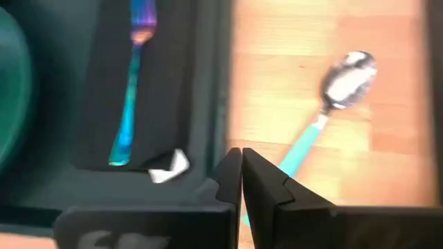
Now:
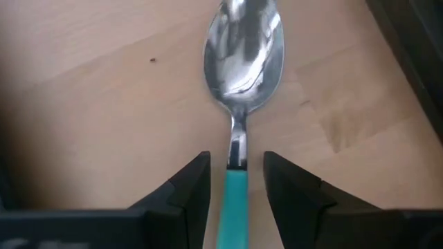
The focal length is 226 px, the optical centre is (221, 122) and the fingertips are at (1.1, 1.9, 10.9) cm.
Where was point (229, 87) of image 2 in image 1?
[329, 90]
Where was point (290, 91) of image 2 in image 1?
[362, 111]
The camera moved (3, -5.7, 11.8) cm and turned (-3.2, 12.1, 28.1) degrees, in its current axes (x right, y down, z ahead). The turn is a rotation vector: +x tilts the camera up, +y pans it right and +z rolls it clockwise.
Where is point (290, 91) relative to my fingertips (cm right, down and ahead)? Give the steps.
Same point in image 1: (362, 111)
Lens distortion: small
Corrected for the turn = (362, 111) rotated by (3.2, -12.1, -28.1) degrees = (283, 51)
Disparity in y = 51 − 91 = -40 px
Pixels from centre = 51 − 122 = -71 px
Depth = (focal length × move down − pixels from centre × move ahead) ÷ disparity = (226 × (-5.7) − (-71) × 11.8) ÷ (-40) = (-1288.2 − (-837.8)) ÷ (-40) = -450.4 ÷ (-40) = 11.3 cm
Right of the camera = (x − centre x) × depth ÷ focal length = (290 − 221) × 11.3 ÷ 226 = 3.5 cm
Down from the camera = (y − centre y) × depth ÷ focal length = (91 − 122) × 11.3 ÷ 226 = -1.6 cm
Offset = (right, down, depth) − fingertips = (3.5, -1.6, 11.3) − (1.1, 1.9, 10.9) = (2.4, -3.5, 0.4) cm
If I closed now, would that point be between the fingertips? no
